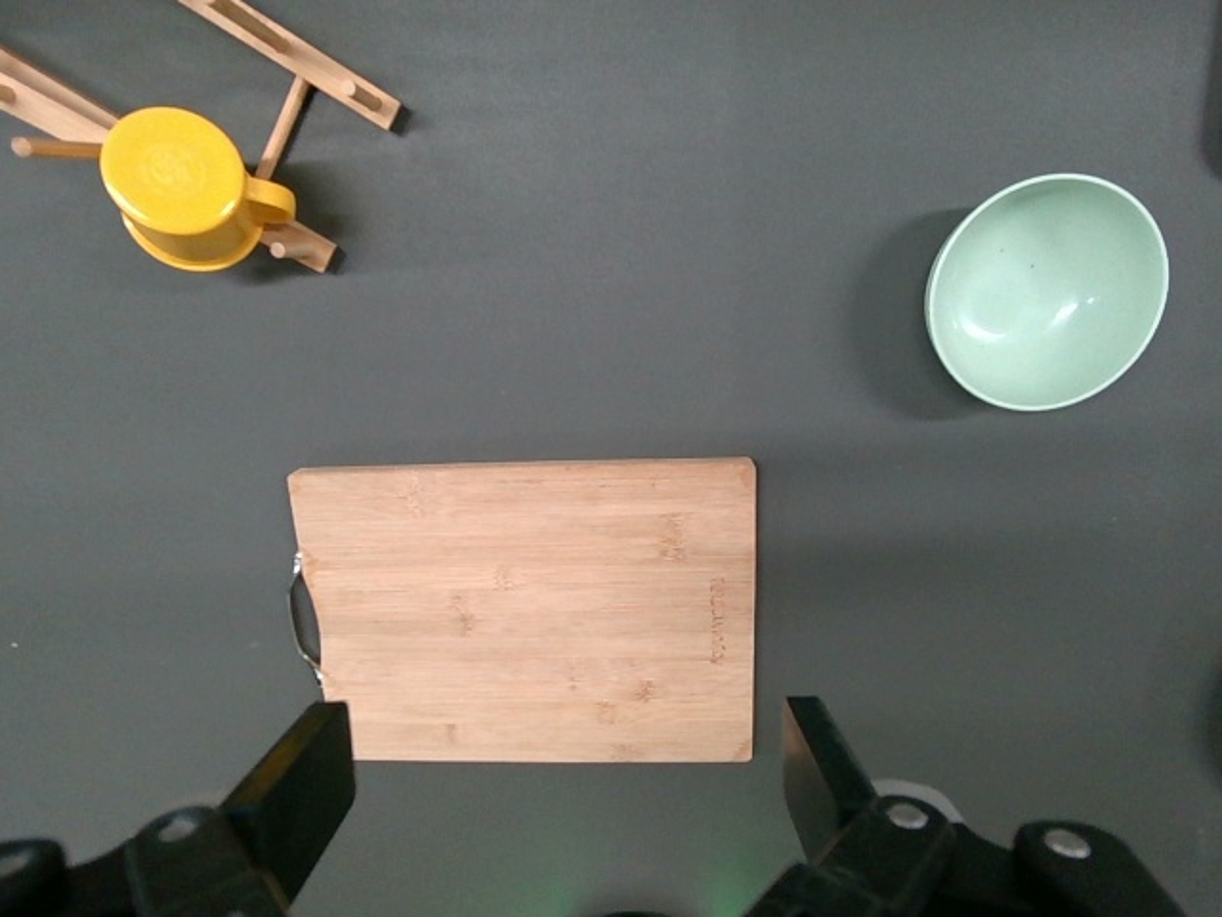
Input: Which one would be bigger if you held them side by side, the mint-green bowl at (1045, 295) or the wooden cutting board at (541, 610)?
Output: wooden cutting board
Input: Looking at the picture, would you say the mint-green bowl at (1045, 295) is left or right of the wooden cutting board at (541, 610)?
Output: right
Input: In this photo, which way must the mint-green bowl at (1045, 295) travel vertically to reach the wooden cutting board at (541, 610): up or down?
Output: down
